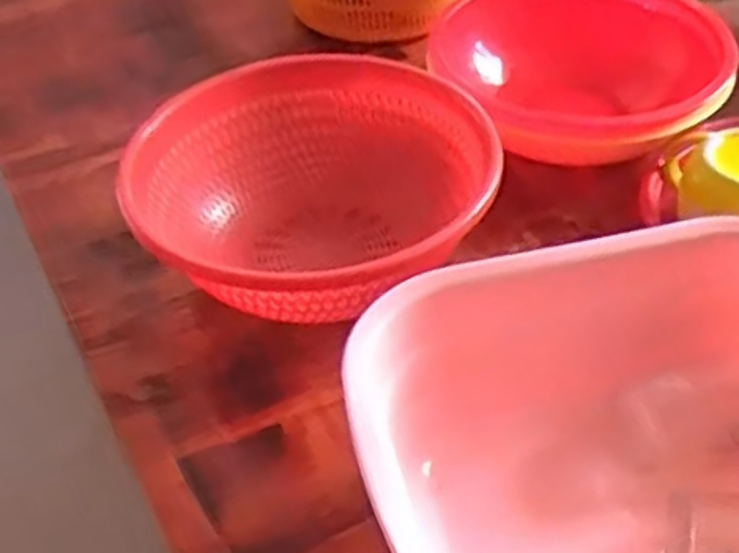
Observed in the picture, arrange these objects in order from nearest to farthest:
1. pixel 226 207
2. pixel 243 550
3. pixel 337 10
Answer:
pixel 243 550
pixel 226 207
pixel 337 10

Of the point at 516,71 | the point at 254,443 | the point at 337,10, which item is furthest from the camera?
the point at 337,10

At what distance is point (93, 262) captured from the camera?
2.401 ft

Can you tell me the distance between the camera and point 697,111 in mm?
730

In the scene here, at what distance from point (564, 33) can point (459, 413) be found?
0.431m

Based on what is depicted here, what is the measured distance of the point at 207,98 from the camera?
723 millimetres

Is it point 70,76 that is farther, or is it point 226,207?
point 70,76

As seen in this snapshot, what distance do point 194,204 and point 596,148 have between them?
0.325 metres

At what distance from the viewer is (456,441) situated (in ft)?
1.790

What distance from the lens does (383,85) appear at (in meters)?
0.738

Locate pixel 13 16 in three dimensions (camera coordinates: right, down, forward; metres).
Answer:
(-0.385, -0.279, 1.048)

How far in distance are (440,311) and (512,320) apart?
1.82 inches

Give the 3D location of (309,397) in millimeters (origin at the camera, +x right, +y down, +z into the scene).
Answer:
(-40, 82, 603)

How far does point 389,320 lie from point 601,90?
42.4cm

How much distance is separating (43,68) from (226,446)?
1.925 ft

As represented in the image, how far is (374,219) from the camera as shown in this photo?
72.8 cm

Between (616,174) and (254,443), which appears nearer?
(254,443)

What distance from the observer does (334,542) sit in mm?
518

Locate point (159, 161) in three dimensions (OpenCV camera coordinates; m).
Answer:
(-0.152, -0.082, 0.687)

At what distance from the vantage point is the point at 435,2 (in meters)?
0.915

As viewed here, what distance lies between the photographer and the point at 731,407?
1.733 ft

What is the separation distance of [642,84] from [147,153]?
1.451 ft

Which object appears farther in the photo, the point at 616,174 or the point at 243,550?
the point at 616,174
